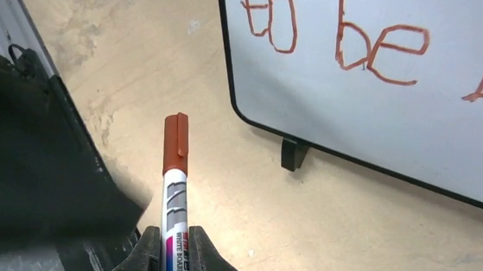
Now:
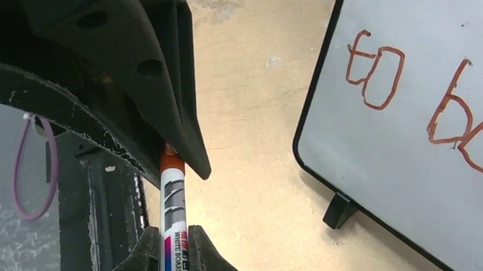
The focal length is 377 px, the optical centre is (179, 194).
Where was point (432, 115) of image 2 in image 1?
[335, 44]
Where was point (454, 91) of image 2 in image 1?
[344, 18]
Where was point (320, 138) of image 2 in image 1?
[251, 93]
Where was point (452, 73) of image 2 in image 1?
[337, 3]
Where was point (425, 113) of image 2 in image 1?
[328, 45]
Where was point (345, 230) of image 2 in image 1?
[305, 168]
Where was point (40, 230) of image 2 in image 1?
[41, 259]
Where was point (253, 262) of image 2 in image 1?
[235, 224]
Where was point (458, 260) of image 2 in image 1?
[405, 165]
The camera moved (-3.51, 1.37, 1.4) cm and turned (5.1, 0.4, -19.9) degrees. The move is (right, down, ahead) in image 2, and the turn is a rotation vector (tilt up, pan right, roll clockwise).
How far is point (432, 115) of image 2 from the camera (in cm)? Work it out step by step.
In image 1: (335, 44)
Lens distortion: small
Without the rotation = (335, 44) rotated by (-5.1, -0.4, 19.9) degrees = (363, 140)
Shift in x = 363 - 432 = -69 px
Pixels from centre = 363 - 179 = 184 px
Depth = (focal length · move right - pixels from centre · move ahead) / shift = (377 · (-3.51) - 184 · 1.4) / (-69) = (-1323.27 - 257.6) / (-69) = -1580.87 / (-69) = 22.9 cm
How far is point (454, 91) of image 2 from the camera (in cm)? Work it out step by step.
In image 1: (344, 18)
Lens distortion: small
Without the rotation = (344, 18) rotated by (-5.1, -0.4, 19.9) degrees = (379, 120)
Shift in x = 379 - 454 = -75 px
Pixels from centre = 379 - 179 = 200 px
Depth = (focal length · move right - pixels from centre · move ahead) / shift = (377 · (-3.51) - 200 · 1.4) / (-75) = (-1323.27 - 280) / (-75) = -1603.27 / (-75) = 21.4 cm
